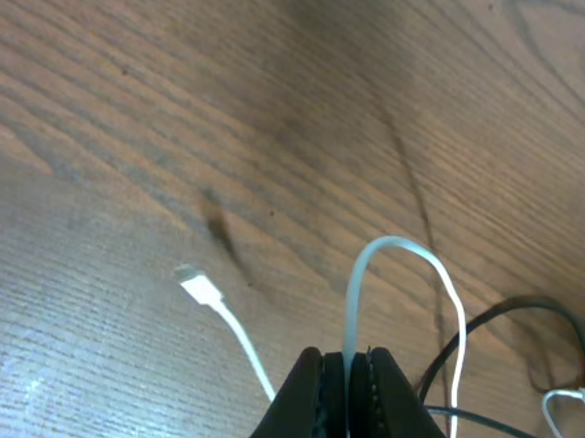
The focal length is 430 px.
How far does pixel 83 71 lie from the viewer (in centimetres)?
23.2

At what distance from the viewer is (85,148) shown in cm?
23.2

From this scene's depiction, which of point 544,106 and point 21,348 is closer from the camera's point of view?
point 21,348

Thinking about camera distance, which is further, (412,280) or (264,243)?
(412,280)

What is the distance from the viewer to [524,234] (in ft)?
0.983

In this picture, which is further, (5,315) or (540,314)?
(540,314)

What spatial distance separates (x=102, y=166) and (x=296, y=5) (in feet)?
0.472

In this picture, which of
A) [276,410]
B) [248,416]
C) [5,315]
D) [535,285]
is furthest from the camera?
[535,285]

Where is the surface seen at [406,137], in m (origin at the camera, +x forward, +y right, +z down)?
(0.276, 0.075, -0.053)

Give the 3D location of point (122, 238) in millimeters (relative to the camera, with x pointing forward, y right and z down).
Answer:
(236, -88, 10)

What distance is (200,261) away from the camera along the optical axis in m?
0.246

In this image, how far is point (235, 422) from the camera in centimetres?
25.0

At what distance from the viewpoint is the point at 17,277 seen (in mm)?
225

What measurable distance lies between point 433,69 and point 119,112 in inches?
7.70

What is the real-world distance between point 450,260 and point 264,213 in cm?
13.2

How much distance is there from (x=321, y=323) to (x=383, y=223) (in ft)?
0.244

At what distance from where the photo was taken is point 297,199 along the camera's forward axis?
0.259 m

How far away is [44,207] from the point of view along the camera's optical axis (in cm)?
22.8

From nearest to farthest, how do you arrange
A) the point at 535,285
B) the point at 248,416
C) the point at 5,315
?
the point at 5,315 < the point at 248,416 < the point at 535,285

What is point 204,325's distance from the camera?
24.6 cm

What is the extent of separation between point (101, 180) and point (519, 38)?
0.295 metres

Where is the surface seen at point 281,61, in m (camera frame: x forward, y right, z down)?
(0.256, -0.005, -0.093)

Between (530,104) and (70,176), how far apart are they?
0.303m
